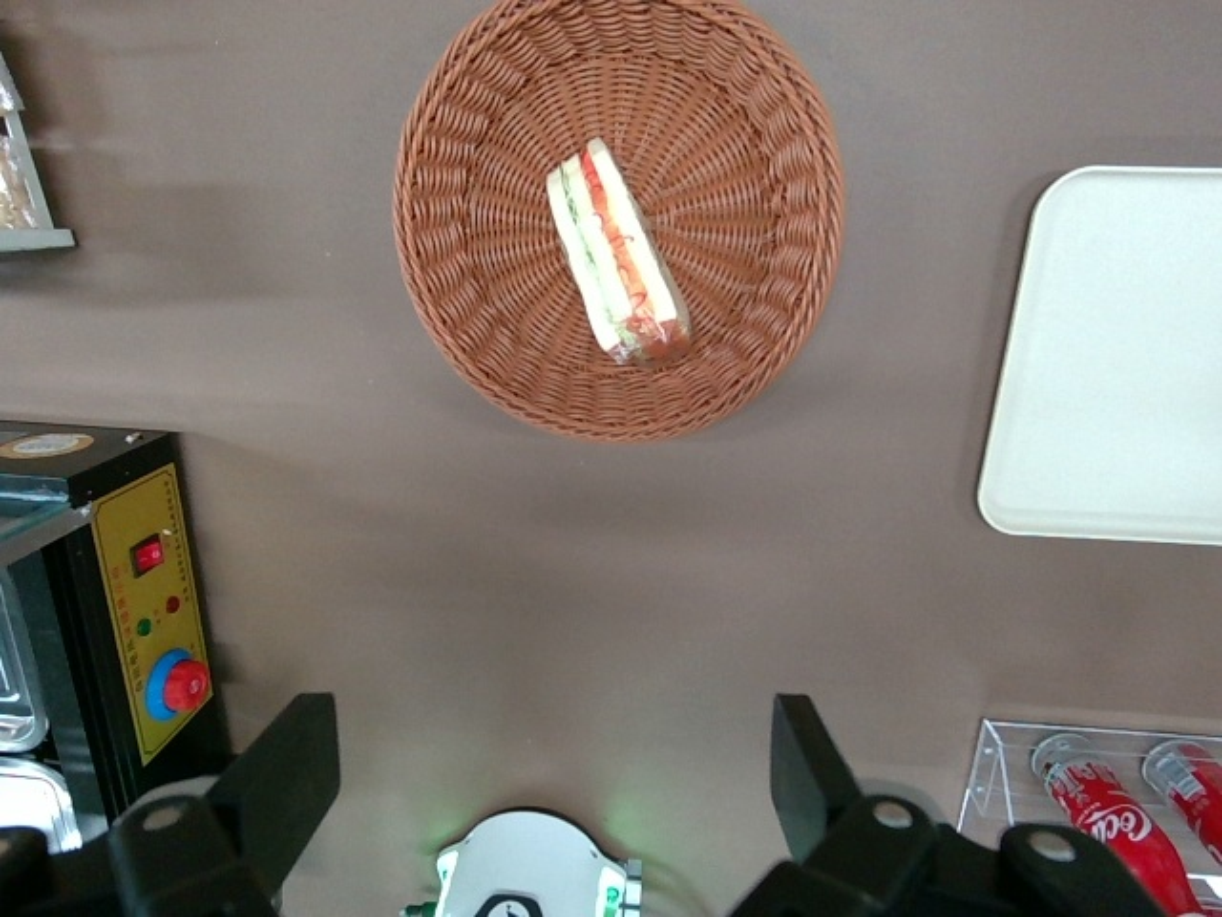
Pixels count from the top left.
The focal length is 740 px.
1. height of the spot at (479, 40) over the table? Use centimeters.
5.3 cm.
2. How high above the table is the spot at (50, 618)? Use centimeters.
13.3 cm.
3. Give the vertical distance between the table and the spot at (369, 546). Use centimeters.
0.0 cm.
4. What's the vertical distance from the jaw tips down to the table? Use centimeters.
42.2 cm.
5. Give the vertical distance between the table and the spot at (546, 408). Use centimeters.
4.4 cm.
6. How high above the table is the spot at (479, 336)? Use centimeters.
2.8 cm.
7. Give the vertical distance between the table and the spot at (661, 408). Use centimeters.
3.5 cm.
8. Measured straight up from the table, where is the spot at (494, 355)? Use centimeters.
3.1 cm.
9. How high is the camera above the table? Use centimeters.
55.6 cm.
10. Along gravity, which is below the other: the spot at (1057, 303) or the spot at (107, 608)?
The spot at (1057, 303).
